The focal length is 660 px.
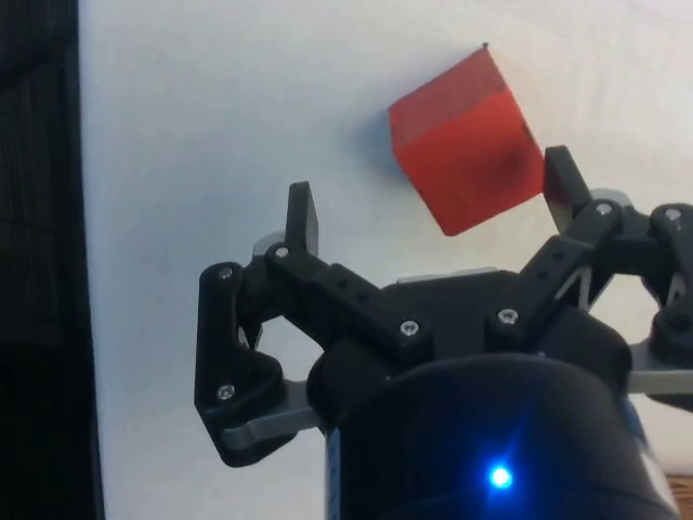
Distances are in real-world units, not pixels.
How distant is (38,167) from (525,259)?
3.419ft

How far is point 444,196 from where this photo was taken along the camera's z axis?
0.871 ft

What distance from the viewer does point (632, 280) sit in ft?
1.14

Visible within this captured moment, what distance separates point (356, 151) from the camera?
0.31m

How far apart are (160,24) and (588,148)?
19.8cm

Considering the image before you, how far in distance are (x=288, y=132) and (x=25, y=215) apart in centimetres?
106.3

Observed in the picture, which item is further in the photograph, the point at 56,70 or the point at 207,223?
the point at 56,70

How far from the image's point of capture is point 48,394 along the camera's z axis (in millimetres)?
1438

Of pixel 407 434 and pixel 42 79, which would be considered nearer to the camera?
pixel 407 434

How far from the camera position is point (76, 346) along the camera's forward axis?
1.36 meters

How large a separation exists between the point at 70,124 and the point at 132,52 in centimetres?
87.7

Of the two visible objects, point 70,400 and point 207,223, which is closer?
point 207,223

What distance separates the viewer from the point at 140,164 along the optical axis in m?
0.32

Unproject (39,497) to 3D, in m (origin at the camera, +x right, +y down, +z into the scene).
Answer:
(-0.715, 0.523, 1.537)

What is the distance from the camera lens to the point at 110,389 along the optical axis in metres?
0.40

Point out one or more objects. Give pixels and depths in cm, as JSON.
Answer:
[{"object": "cube", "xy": [466, 142], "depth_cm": 25.2}]

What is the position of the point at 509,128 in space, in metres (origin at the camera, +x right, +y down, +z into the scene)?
(0.060, -0.054, 0.248)

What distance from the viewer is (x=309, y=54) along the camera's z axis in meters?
0.29
